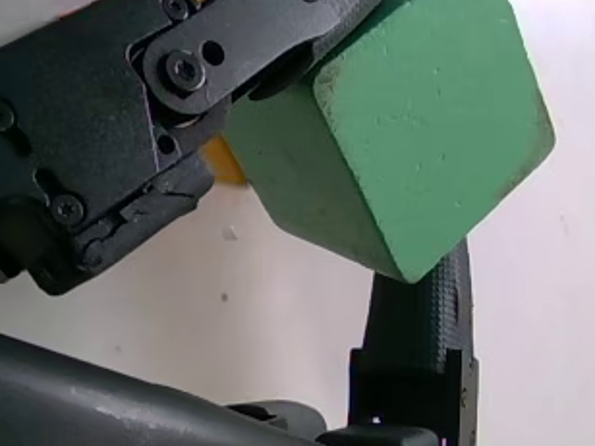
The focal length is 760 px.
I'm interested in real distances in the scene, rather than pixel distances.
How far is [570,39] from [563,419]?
216 mm

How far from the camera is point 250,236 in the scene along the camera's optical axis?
0.997ft

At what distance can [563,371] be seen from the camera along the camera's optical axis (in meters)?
0.433

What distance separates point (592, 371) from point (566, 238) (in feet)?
0.301

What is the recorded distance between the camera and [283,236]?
0.312 metres

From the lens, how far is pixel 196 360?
0.301 metres

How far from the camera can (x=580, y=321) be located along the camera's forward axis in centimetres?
43.5

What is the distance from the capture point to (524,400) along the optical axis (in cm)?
41.9

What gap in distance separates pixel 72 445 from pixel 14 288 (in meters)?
0.209

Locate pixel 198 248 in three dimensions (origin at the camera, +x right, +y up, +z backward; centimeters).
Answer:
(-3.8, -1.0, -29.2)

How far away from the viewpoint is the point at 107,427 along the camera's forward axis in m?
0.065

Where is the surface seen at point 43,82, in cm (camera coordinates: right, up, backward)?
(-2.7, 1.5, -8.1)

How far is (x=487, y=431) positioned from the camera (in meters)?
0.406

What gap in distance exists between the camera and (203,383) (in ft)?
1.000

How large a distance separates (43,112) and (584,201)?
1.261 ft

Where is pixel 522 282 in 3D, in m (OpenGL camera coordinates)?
(0.119, -0.032, -0.401)

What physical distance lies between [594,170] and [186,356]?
0.829ft
